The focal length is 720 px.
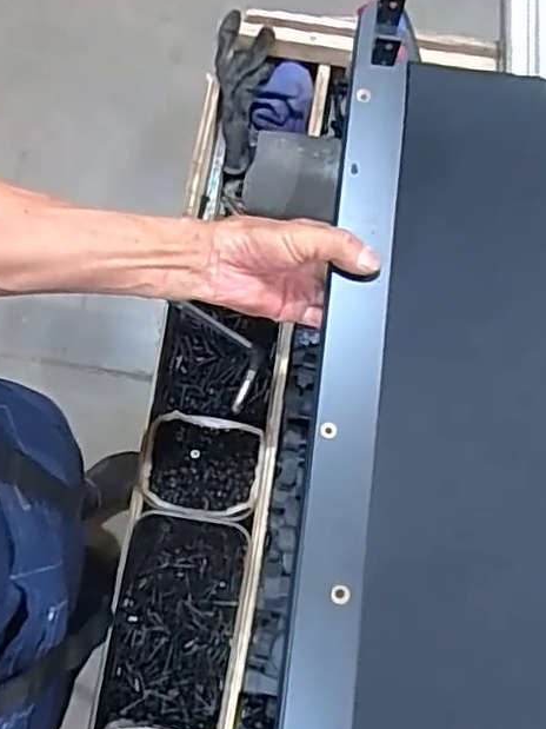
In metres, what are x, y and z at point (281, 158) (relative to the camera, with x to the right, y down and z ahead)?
(0.007, -0.166, 0.583)

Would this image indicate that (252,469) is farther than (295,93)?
No

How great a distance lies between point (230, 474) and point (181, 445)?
0.198 feet

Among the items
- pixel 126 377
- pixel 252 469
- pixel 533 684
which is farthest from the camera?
pixel 126 377

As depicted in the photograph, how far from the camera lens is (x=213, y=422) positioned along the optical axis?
768 millimetres

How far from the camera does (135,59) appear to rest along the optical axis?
5.299 feet

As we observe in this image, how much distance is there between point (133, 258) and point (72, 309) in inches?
37.95

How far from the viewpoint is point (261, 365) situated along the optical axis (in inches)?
31.28

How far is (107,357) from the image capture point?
141.4 centimetres

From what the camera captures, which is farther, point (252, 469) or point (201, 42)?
point (201, 42)

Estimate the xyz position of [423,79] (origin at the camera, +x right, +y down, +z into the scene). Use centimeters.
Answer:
(11.3, -21.5, 54.9)

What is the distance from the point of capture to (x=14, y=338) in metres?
1.399

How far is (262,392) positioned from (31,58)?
1308mm

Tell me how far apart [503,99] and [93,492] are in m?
0.979

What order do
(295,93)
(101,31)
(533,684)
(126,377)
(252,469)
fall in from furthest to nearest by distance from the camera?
(101,31), (126,377), (295,93), (252,469), (533,684)

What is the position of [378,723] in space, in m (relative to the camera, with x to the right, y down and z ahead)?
(0.075, 0.255, 0.515)

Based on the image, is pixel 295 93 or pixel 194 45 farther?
pixel 194 45

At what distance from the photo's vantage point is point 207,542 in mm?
790

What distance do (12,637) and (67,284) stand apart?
22.9cm

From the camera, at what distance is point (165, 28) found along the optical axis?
1.537m

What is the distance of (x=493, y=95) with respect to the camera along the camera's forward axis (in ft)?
1.813

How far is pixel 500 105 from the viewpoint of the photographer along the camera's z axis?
1.817 feet

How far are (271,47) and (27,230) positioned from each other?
1.851 ft
